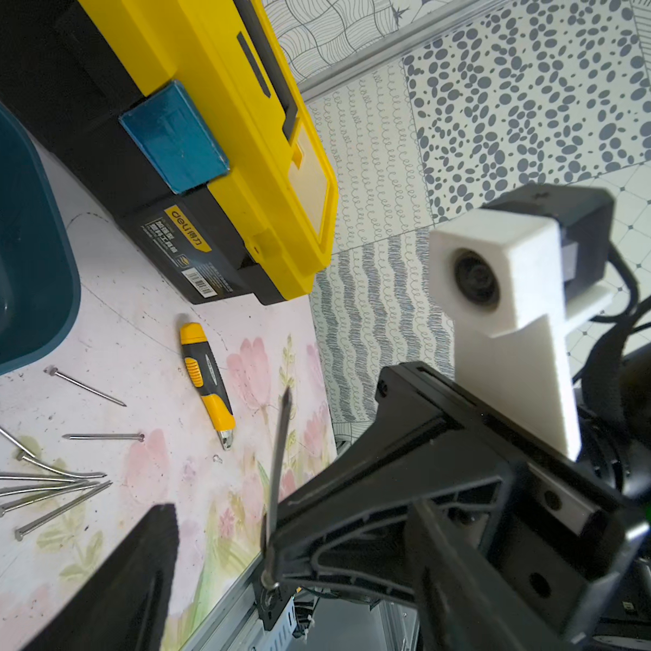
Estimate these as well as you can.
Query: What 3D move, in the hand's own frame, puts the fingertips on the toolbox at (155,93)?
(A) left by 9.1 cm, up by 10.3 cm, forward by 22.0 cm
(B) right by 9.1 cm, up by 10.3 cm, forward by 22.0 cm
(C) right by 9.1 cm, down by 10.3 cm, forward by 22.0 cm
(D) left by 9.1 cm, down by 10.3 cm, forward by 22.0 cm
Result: (A)
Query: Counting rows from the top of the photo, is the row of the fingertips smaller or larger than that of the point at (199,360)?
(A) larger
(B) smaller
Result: (A)
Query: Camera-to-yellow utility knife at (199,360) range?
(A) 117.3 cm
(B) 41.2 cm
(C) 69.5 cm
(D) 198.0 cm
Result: (B)
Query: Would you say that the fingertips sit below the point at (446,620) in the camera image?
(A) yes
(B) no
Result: (B)
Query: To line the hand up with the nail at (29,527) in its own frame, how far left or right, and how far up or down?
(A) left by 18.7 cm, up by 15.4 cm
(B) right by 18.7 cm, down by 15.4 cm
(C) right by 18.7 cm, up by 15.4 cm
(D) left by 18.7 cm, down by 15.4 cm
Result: (D)
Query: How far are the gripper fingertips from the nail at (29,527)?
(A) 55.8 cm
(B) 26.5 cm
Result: (B)
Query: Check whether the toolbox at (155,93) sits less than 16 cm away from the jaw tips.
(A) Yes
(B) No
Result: (B)
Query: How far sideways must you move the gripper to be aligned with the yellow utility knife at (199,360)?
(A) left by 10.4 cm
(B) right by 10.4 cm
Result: (A)
